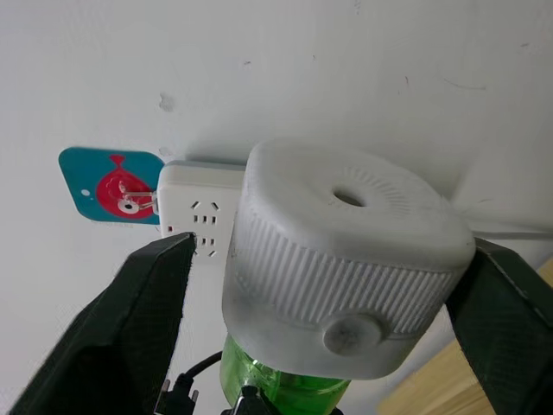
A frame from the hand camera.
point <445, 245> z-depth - 0.073 metres
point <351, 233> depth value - 0.068 metres
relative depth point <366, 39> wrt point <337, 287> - 0.119 metres
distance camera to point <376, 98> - 0.214 metres
